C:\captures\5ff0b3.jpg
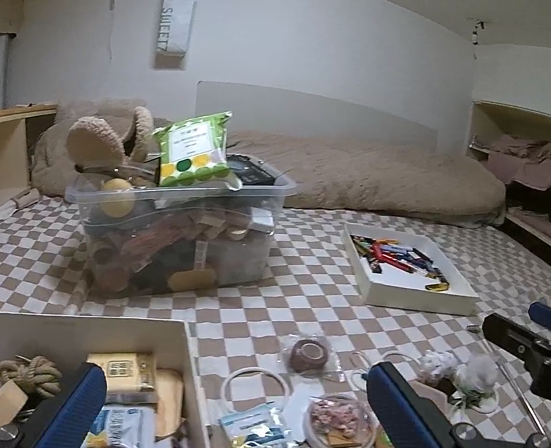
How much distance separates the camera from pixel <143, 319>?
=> 27.0 centimeters
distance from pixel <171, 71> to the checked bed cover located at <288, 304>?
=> 105.1 centimeters
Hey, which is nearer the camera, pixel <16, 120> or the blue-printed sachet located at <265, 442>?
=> the blue-printed sachet located at <265, 442>
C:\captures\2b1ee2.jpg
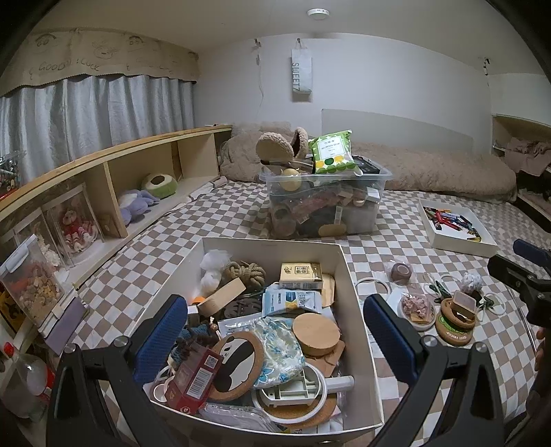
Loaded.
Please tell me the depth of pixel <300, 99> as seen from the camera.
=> 112.0 centimeters
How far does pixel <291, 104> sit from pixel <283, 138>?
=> 87.4 centimeters
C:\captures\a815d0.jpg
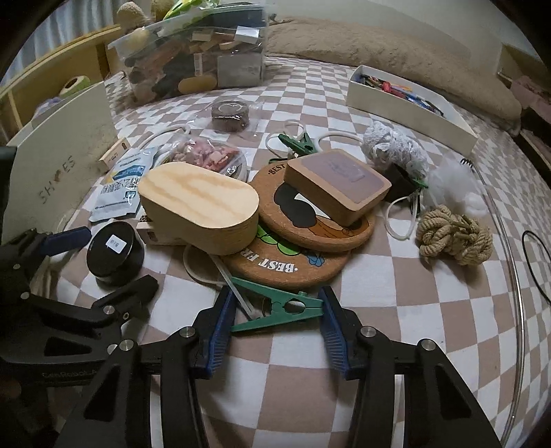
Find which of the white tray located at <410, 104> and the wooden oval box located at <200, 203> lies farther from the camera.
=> the white tray
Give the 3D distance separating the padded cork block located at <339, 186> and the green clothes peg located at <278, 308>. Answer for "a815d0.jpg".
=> 8.7 centimeters
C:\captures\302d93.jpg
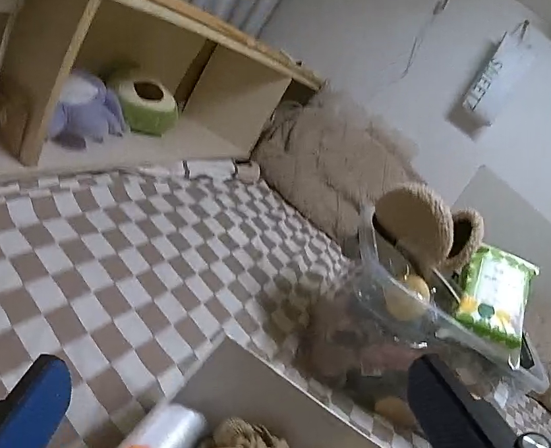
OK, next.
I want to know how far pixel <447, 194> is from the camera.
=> 124.9 centimeters
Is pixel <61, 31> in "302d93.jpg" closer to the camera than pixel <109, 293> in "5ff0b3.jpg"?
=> yes
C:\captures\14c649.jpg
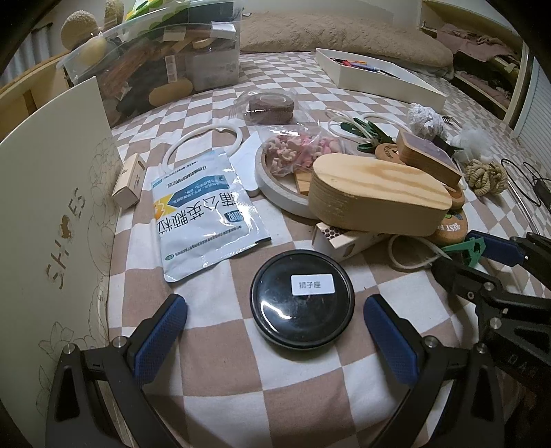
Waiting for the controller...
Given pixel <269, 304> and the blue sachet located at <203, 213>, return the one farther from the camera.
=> the blue sachet located at <203, 213>
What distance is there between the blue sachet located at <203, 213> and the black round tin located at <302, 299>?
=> 8.0 centimeters
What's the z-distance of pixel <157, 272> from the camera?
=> 11.3 centimeters
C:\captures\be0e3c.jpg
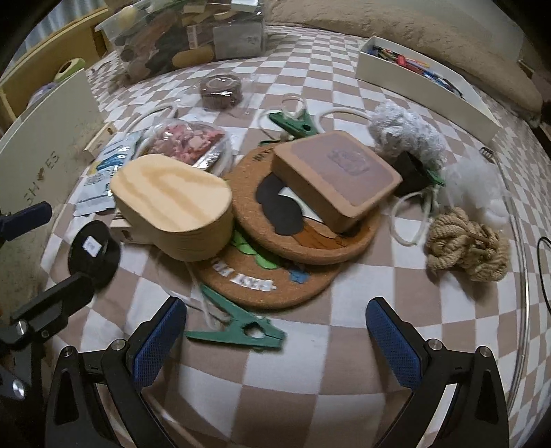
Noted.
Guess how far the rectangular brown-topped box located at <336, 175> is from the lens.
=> 11.4 centimeters
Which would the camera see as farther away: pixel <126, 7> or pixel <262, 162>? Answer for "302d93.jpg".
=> pixel <262, 162>
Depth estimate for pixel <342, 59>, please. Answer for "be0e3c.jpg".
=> 31.6 centimeters
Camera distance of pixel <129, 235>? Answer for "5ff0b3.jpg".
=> 45.4 centimeters
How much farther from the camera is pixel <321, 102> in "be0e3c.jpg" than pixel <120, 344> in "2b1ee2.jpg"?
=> 15.6 centimeters
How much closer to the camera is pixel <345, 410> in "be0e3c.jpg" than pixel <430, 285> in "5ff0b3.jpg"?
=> 58.5 centimeters
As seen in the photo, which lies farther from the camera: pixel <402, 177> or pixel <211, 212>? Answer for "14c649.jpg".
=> pixel <211, 212>
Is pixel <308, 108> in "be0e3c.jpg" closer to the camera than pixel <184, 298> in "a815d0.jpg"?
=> no
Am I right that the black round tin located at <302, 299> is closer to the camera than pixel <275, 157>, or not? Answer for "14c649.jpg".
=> yes
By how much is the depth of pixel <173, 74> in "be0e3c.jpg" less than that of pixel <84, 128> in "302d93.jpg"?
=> 26.3 centimeters
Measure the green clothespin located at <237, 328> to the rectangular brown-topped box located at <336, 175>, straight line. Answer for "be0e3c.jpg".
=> 9.5 centimeters
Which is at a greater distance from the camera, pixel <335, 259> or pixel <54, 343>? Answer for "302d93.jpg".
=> pixel <335, 259>
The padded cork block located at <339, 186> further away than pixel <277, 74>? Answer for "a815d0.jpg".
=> no
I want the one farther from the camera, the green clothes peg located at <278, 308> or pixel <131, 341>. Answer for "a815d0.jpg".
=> the green clothes peg located at <278, 308>
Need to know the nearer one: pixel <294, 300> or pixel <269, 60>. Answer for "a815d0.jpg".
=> pixel <294, 300>
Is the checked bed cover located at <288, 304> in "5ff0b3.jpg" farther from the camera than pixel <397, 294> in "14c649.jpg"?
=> yes
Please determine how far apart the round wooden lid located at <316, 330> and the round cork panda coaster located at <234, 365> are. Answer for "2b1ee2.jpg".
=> 11.6 centimeters
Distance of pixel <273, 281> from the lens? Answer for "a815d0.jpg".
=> 11.6 centimeters
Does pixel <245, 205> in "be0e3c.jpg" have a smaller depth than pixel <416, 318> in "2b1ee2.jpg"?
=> yes
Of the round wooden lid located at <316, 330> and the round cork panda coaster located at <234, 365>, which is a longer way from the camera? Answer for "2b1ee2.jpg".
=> the round wooden lid
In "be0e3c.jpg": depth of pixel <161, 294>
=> 10.9 centimeters
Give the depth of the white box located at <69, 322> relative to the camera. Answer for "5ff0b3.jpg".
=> 24.3 centimeters
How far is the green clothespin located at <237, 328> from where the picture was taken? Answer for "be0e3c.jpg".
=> 9.3 centimeters
